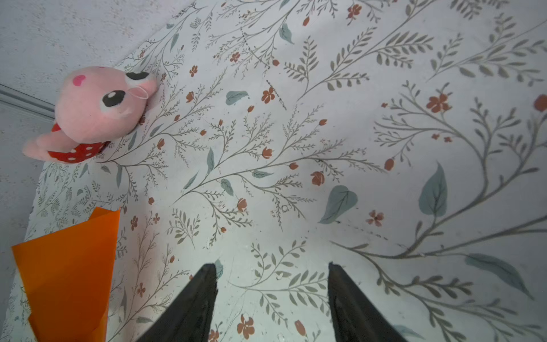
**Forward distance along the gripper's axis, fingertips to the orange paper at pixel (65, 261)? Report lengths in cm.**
5.8 cm in the pointing direction.

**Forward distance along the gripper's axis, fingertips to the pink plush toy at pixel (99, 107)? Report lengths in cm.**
19.0 cm in the pointing direction.

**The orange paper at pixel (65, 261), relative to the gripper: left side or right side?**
The answer is left.

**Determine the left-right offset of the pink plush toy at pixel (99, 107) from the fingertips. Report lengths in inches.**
Around 8.6 in left.

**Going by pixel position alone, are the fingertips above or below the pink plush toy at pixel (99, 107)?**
In the photo, the fingertips are below the pink plush toy at pixel (99, 107).

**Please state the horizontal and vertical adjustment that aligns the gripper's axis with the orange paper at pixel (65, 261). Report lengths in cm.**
Go 18.6 cm left and 6.3 cm down.

